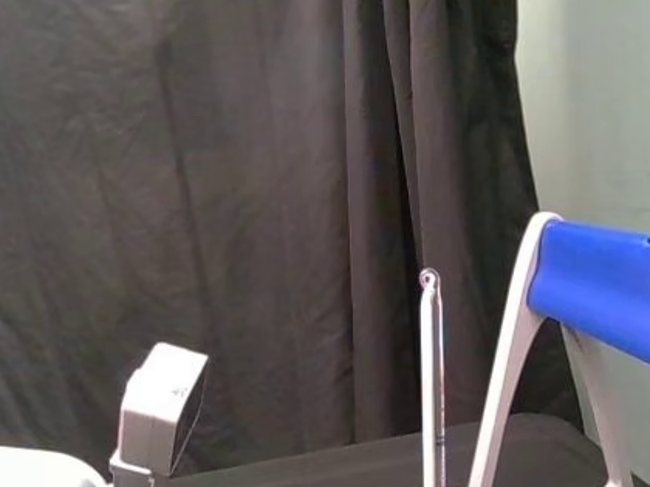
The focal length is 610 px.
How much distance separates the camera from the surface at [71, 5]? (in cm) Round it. 124 cm
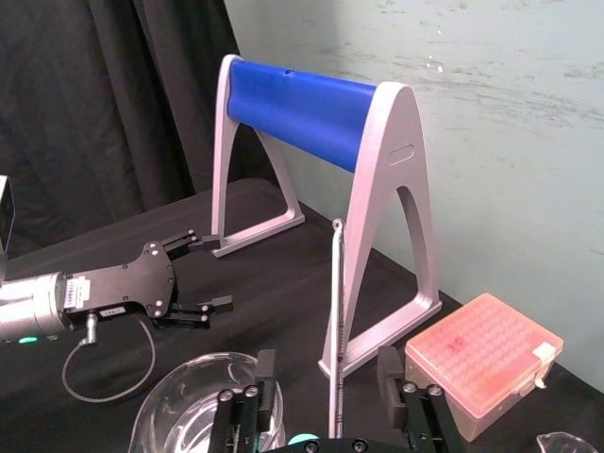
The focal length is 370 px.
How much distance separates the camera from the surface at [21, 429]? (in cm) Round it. 36 cm
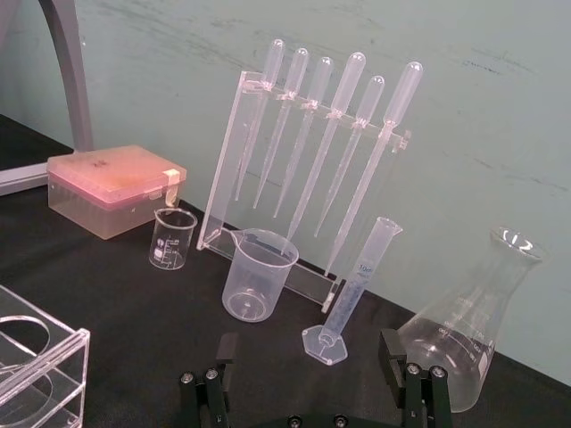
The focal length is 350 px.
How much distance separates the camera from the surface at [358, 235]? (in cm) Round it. 67 cm
